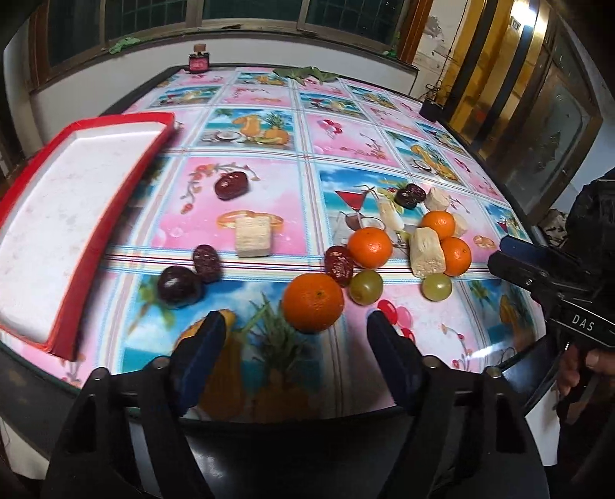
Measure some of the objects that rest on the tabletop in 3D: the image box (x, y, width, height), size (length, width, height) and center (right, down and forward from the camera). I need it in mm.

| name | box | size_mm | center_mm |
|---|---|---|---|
| green grape | [349, 270, 34, 36] | [21, 21, 20] | [39, 29, 160] |
| beige food cube | [235, 216, 36, 42] | [23, 19, 27] | [-38, -6, 162] |

